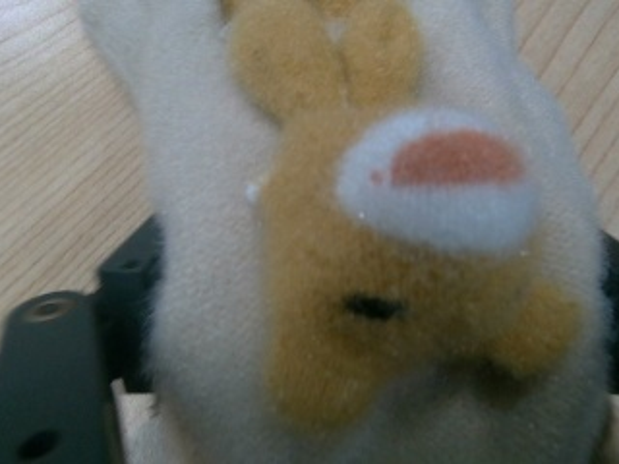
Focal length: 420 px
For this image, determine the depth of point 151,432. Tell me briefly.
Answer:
3.4 in or so.
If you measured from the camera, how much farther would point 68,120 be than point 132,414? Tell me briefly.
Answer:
Around 1.3 in, I think.
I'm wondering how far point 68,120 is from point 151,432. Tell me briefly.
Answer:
Somewhere around 3.4 in.
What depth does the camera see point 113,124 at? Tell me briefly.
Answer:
That's 4.7 in.
